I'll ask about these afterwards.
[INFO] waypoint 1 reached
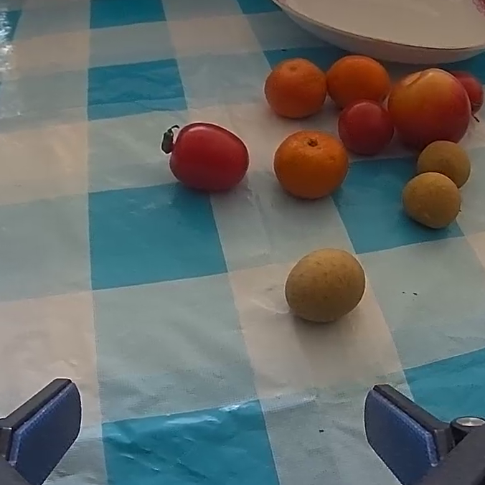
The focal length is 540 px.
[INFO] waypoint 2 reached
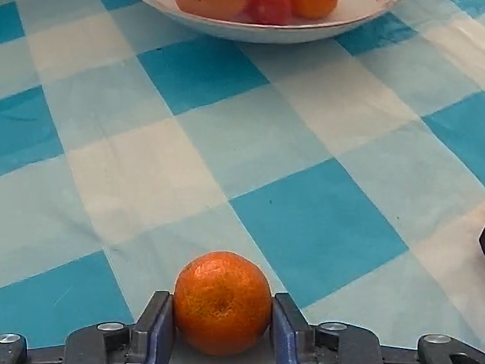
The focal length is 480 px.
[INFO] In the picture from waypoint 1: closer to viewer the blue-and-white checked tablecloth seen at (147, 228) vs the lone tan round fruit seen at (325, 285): the lone tan round fruit
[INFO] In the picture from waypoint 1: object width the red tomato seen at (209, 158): 3.6 cm
